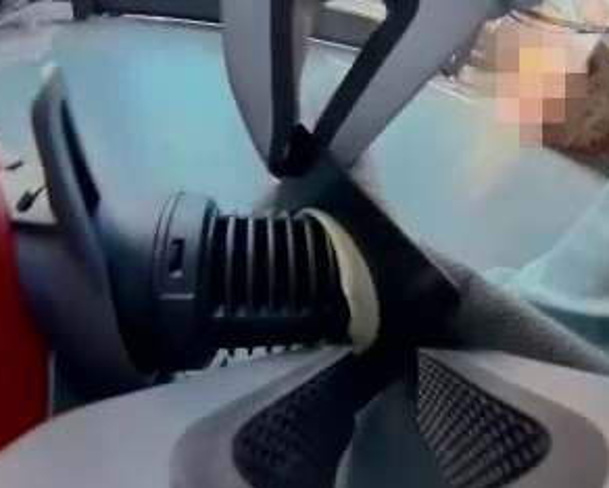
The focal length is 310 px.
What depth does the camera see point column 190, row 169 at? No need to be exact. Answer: About 28 in from the camera.
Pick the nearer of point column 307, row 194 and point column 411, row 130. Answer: point column 307, row 194
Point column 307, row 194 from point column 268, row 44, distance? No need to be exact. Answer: Just about 2 in.
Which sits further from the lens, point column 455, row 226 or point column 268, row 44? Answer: I'd go with point column 455, row 226.
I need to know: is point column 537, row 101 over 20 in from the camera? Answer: Yep
